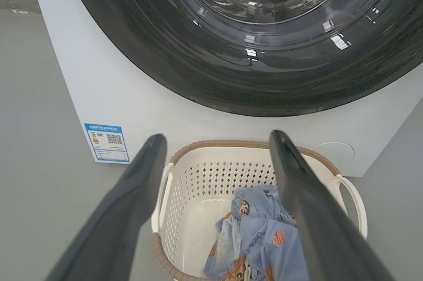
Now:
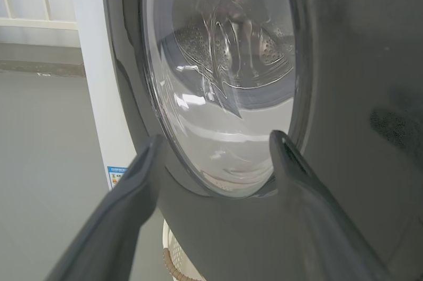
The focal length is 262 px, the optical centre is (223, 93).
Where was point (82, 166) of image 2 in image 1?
[62, 119]
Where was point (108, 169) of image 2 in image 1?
[86, 126]
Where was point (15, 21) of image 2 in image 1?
out of view
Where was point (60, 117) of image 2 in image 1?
[38, 61]
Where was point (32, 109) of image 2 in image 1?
[5, 52]
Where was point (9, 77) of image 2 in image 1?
out of view
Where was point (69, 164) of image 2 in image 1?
[46, 116]
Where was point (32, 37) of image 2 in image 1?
out of view
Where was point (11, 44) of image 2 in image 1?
out of view
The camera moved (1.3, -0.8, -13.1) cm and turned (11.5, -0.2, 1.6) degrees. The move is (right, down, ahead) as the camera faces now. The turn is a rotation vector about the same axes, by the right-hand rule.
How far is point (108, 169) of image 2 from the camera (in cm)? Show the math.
In image 1: (86, 126)
Lens distortion: small
With the camera's turn undone = (86, 126) rotated by (-11.5, 0.2, -1.6) degrees = (82, 186)
Shift in x = 82 - 108 = -26 px
Pixels from centre = 82 - 223 = -141 px
Depth = (focal length · move right - pixels from centre · move ahead) / shift = (262 · 1.3 - (-141) · (-13.1)) / (-26) = (340.6 - 1847.1) / (-26) = -1506.5 / (-26) = 57.9 cm
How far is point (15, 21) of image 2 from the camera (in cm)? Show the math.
In image 1: out of view, so can't triangulate
Estimated depth ≈ 124.9 cm
